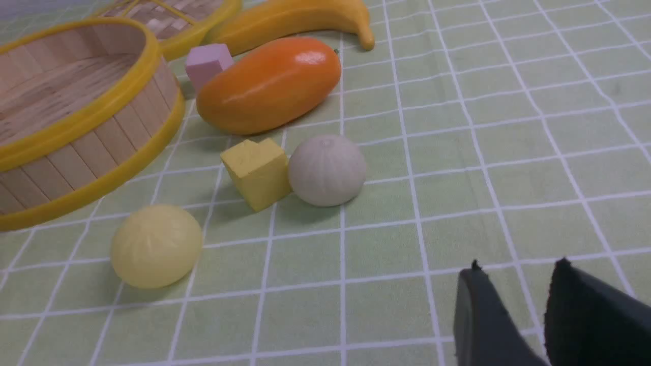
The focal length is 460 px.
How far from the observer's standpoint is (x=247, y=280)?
0.924 feet

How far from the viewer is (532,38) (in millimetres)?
400

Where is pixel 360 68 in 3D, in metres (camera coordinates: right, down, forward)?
(0.024, -0.113, 0.425)

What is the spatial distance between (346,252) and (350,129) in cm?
12.2

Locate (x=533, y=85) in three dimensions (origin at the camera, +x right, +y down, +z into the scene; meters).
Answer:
(0.152, -0.081, 0.355)

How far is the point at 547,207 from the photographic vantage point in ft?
0.90

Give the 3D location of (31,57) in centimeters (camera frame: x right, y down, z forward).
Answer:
(-30.9, -13.6, 47.1)

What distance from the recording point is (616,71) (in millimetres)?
346

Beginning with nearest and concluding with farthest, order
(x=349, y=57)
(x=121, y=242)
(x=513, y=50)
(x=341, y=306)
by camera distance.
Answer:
(x=341, y=306) < (x=121, y=242) < (x=513, y=50) < (x=349, y=57)

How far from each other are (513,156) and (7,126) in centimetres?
44.1

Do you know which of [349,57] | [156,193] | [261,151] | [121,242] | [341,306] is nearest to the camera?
[341,306]

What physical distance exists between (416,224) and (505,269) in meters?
0.06

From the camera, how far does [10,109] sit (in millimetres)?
451

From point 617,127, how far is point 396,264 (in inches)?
6.99

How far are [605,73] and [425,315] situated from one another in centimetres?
24.3

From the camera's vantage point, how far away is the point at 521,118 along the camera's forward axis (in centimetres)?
33.2

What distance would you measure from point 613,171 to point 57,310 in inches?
14.10

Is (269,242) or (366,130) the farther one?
(366,130)

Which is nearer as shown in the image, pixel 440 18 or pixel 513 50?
pixel 513 50

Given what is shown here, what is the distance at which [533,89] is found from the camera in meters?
0.35

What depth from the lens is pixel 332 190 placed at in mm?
293

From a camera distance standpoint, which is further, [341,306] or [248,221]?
[248,221]

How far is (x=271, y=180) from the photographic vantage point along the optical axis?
1.029 ft
